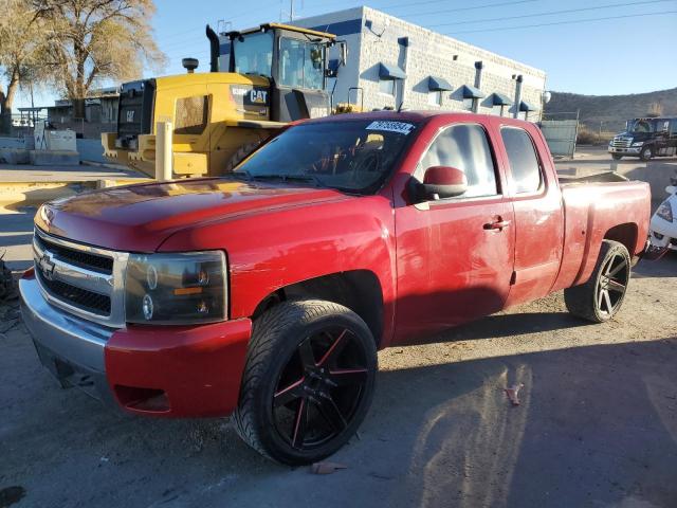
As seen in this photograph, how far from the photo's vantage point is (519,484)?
9.04 ft

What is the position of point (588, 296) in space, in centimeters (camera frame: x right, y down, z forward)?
(232, 40, 505)

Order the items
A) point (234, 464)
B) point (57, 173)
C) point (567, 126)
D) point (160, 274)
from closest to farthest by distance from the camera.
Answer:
point (160, 274) → point (234, 464) → point (57, 173) → point (567, 126)

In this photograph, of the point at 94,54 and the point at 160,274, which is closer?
the point at 160,274

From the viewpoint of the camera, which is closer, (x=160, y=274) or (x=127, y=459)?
(x=160, y=274)

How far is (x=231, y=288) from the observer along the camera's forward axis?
245cm

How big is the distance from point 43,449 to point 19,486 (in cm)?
31

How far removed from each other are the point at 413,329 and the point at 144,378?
1.70 meters

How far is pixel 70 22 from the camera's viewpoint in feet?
110

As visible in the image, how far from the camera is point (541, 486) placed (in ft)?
8.99

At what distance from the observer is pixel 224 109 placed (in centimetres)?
929

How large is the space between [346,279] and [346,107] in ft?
29.4

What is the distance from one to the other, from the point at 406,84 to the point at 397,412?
96.8ft

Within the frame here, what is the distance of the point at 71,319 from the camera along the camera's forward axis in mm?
2682

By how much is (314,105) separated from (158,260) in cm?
848

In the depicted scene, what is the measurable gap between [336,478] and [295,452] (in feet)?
0.81

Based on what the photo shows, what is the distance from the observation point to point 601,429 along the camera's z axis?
334 cm

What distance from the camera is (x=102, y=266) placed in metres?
2.55

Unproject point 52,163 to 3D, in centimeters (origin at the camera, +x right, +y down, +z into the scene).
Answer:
(-1238, -391, 2358)

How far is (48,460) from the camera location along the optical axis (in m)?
2.82

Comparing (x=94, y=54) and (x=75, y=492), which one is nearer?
(x=75, y=492)

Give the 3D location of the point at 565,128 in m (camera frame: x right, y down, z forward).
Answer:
(13.49, -7.45, 32.41)

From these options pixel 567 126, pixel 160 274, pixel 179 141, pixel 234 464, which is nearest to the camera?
pixel 160 274
